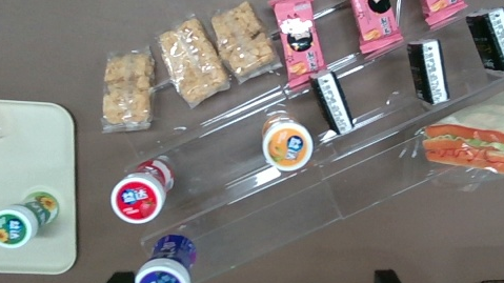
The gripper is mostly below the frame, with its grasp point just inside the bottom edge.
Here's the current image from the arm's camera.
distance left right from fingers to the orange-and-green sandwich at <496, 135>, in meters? right by 0.210 meters
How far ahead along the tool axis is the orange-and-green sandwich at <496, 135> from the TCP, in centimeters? around 23.5 centimeters
